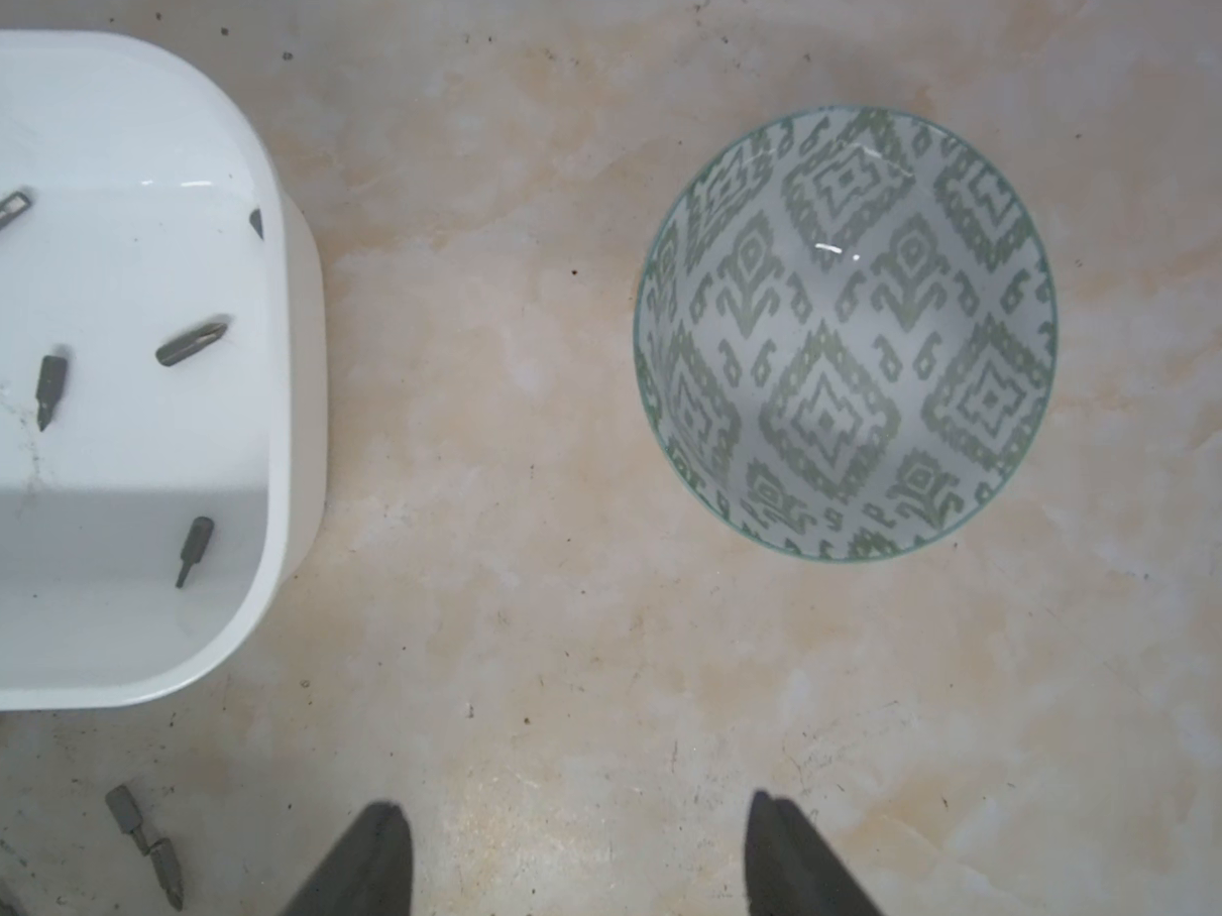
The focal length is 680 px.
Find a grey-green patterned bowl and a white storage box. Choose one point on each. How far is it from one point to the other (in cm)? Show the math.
Grey-green patterned bowl: at (846, 332), depth ≈ 23.3 cm
White storage box: at (286, 369), depth ≈ 17.9 cm
Difference across the image ≈ 16.9 cm
Depth difference = 23.3 − 17.9 = 5.4 cm
Distance = √(difference across the image² + depth difference²) = √(16.9² + 5.4²) = 17.7 cm
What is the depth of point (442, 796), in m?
0.245
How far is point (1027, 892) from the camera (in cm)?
24.9
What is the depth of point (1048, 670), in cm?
24.7
